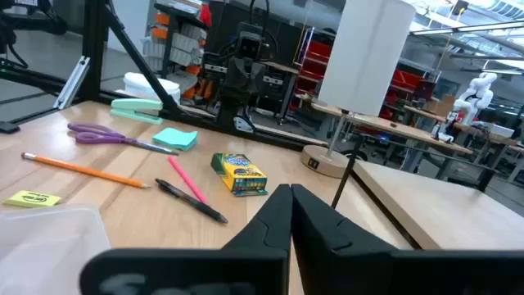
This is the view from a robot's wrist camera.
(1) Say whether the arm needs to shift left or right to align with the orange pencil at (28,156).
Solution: Going by the photo, left.
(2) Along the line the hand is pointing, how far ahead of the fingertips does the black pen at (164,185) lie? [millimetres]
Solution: Approximately 268 millimetres.
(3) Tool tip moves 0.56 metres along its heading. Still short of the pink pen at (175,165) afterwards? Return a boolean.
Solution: False
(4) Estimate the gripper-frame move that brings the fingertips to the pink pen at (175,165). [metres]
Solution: Shift 0.172 metres left, 0.144 metres down and 0.350 metres forward.
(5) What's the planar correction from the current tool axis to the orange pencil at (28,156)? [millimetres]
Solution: Move 355 millimetres left and 89 millimetres down.
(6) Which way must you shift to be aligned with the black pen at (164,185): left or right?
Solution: Looks like left.
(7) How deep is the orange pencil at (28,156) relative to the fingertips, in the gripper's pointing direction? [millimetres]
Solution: 260 millimetres from the fingertips.
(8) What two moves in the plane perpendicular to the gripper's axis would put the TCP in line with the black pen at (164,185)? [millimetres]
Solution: Shift 163 millimetres left and 142 millimetres down.
